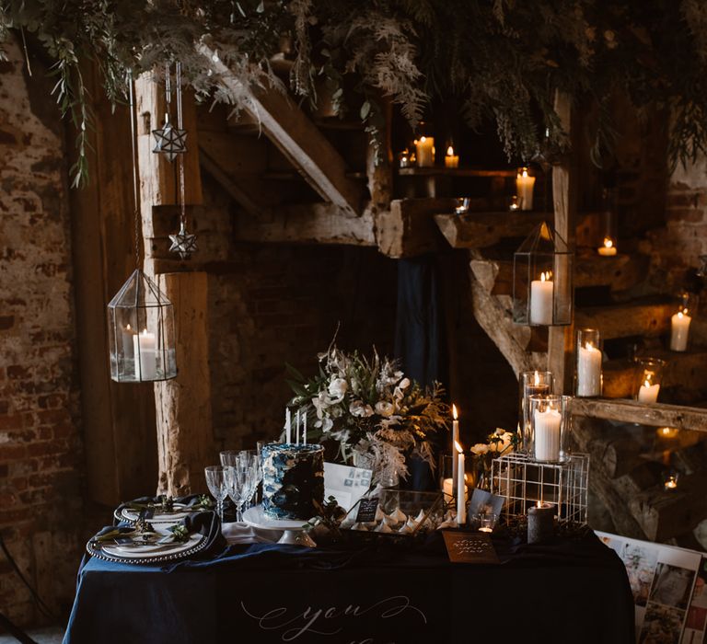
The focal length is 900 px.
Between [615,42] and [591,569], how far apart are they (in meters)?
1.64

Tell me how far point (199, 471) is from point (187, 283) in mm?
829

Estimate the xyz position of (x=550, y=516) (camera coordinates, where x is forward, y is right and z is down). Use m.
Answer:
(2.49, 0.54, 0.54)

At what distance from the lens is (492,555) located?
2340 mm

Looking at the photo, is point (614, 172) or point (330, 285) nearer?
point (614, 172)

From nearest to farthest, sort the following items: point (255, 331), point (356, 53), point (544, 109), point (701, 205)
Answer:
point (356, 53) → point (544, 109) → point (701, 205) → point (255, 331)

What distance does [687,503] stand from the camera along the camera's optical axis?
4.04 m

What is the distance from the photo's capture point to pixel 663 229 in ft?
15.3

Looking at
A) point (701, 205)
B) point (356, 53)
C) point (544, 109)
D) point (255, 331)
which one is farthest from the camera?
point (255, 331)

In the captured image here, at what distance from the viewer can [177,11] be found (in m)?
2.10

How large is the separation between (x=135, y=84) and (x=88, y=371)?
1606 mm

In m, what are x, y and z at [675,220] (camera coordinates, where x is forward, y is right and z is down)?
(4.58, 1.63, -0.52)

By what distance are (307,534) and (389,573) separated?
10.7 inches

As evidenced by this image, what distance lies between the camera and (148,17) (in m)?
2.07

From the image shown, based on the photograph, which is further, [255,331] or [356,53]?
[255,331]

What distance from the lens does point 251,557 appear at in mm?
2322

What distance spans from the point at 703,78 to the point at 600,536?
1.59 m

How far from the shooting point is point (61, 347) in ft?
15.2

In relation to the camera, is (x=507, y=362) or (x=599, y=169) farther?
(x=507, y=362)

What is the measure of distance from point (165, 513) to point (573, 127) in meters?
2.60

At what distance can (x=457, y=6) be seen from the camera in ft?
7.47

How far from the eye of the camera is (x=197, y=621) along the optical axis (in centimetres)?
227

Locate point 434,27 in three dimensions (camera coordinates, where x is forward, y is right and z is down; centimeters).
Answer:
(227, 20, -74)
